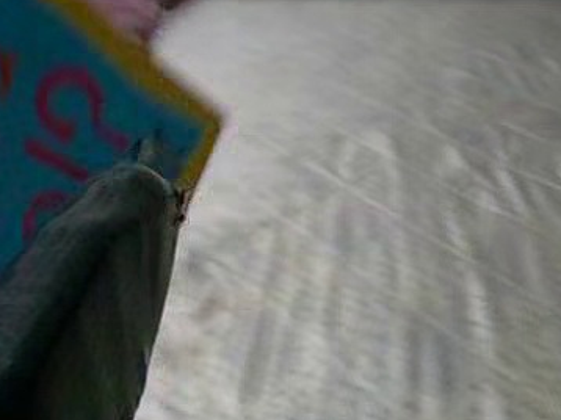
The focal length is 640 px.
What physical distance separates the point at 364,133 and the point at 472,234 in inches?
9.88

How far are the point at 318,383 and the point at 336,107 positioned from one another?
503 mm

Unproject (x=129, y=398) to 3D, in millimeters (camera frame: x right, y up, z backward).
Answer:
(-19, -24, -87)

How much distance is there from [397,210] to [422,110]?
9.94 inches

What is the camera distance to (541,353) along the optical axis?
56.8 cm

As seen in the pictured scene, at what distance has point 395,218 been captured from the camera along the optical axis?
0.738 m

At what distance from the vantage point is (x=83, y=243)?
74mm

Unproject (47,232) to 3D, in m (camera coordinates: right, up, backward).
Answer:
(-0.026, -0.002, -0.076)

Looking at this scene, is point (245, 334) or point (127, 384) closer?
point (127, 384)

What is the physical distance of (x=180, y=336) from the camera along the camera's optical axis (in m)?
0.621

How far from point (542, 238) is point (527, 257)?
0.039 meters

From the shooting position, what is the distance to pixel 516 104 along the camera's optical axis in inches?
36.93

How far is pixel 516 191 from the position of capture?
0.765 metres

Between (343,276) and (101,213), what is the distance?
596 millimetres

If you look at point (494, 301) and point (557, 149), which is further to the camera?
point (557, 149)

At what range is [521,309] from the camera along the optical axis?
0.612 metres

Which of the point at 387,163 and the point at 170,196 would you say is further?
the point at 387,163

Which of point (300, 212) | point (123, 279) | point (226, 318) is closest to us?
point (123, 279)

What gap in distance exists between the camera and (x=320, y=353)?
588 millimetres

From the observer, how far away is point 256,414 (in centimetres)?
54.4

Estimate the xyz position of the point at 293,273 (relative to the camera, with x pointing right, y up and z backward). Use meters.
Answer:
(0.015, -0.066, -0.677)

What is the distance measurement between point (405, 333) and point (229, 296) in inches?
7.01

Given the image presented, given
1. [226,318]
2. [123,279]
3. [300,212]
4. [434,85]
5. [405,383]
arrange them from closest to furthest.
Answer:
[123,279], [405,383], [226,318], [300,212], [434,85]
